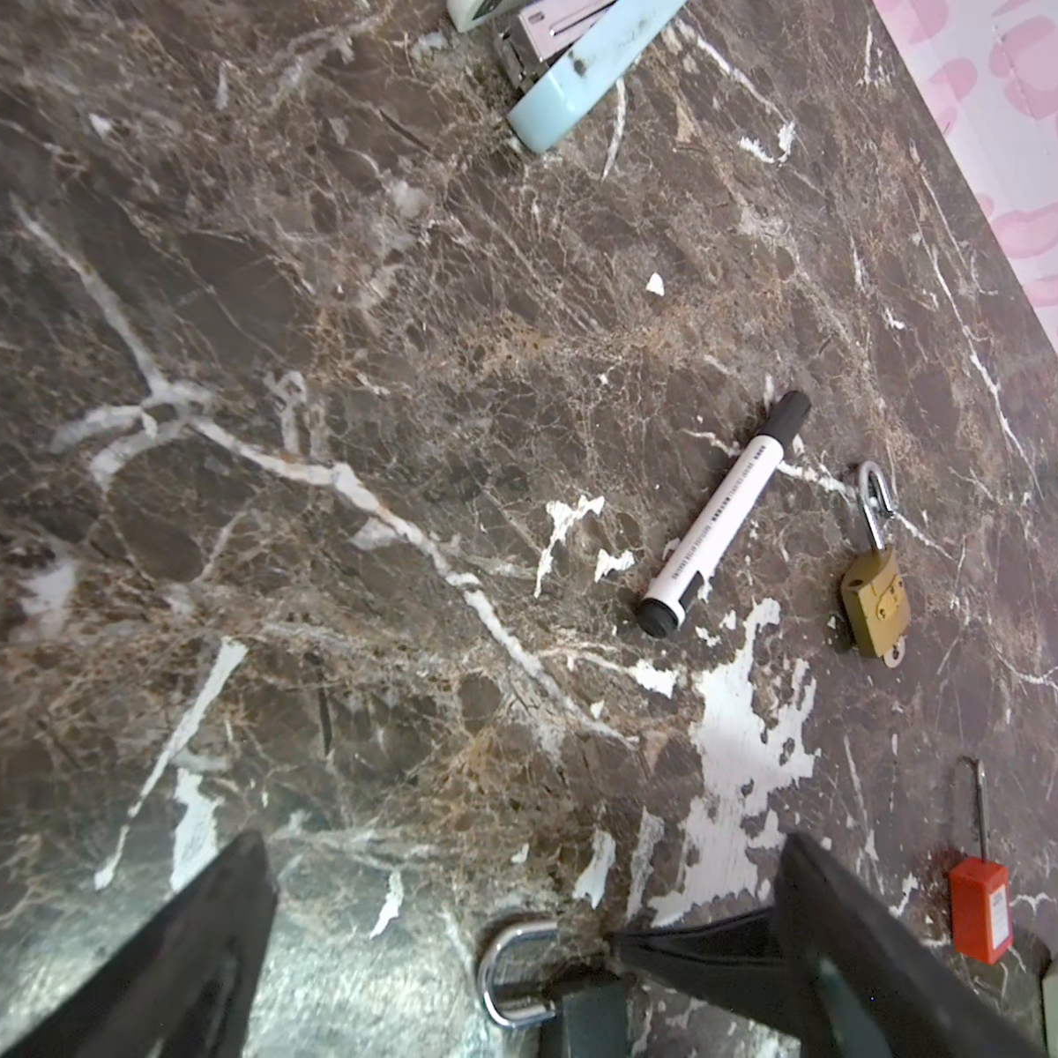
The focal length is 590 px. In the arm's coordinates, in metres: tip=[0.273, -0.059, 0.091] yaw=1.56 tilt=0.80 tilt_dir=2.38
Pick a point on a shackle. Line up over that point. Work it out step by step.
Shackle: at (514, 971)
Going straight down, the gripper lands at: (331, 751)
Error right in the image: about 0.062 m
Error up in the image: about -0.074 m
Image right, in the arm's axes = (cos(yaw), sin(yaw)) = (cos(1.56), sin(1.56)) = (0.011, 1.000)
Image up, in the arm's axes = (-sin(yaw), cos(yaw)) = (-1.000, 0.011)
Move = error right * image right + error up * image up = 0.062 * (0.011, 1.000) + (-0.074) * (-1.000, 0.011) = (0.075, 0.061) m
New position = tip + move = (0.273, -0.059) + (0.075, 0.061) = (0.348, 0.002) m
Distance to move = sqrt(0.075^2 + 0.061^2) = 0.097 m
Lined up already (within 0.02 m)? 0.097 >= 0.02, so no
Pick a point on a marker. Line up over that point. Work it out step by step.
Marker: at (723, 512)
Going straight down, the gripper lands at: (331, 751)
Error right in the image: about 0.152 m
Error up in the image: about 0.070 m
Image right, in the arm's axes = (cos(yaw), sin(yaw)) = (cos(1.56), sin(1.56)) = (0.011, 1.000)
Image up, in the arm's axes = (-sin(yaw), cos(yaw)) = (-1.000, 0.011)
Move = error right * image right + error up * image up = 0.152 * (0.011, 1.000) + 0.070 * (-1.000, 0.011) = (-0.068, 0.153) m
New position = tip + move = (0.273, -0.059) + (-0.068, 0.153) = (0.205, 0.094) m
Distance to move = sqrt((-0.068)^2 + 0.153^2) = 0.167 m
Lined up already (within 0.02 m)? 0.167 >= 0.02, so no
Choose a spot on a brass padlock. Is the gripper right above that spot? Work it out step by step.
Brass padlock: at (875, 600)
Going straight down, the gripper lands at: (331, 751)
Error right in the image: about 0.278 m
Error up in the image: about 0.034 m
Image right, in the arm's axes = (cos(yaw), sin(yaw)) = (cos(1.56), sin(1.56)) = (0.011, 1.000)
Image up, in the arm's axes = (-sin(yaw), cos(yaw)) = (-1.000, 0.011)
Move = error right * image right + error up * image up = 0.278 * (0.011, 1.000) + 0.034 * (-1.000, 0.011) = (-0.031, 0.278) m
New position = tip + move = (0.273, -0.059) + (-0.031, 0.278) = (0.242, 0.219) m
Distance to move = sqrt((-0.031)^2 + 0.278^2) = 0.280 m
Lined up (within 0.02 m)? 0.280 >= 0.02, so no
